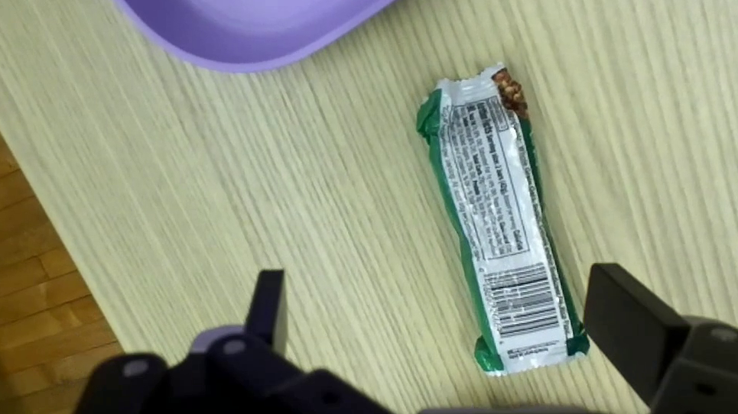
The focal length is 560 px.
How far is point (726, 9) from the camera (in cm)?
21.4
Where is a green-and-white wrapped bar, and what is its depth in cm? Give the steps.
Location: (504, 224)
Edge pixels: (459, 79), (536, 367)
Size in the image = sqrt((536 - 459)^2 + (367 - 79)^2) = 298 px
Real size: about 13.1 cm
Distance = focal length * real size / size in the image = 560 * 13.1 / 298 = 24.6 cm
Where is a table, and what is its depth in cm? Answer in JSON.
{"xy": [310, 202], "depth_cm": 26.7}
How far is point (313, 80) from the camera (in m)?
0.250
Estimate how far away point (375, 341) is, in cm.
28.3
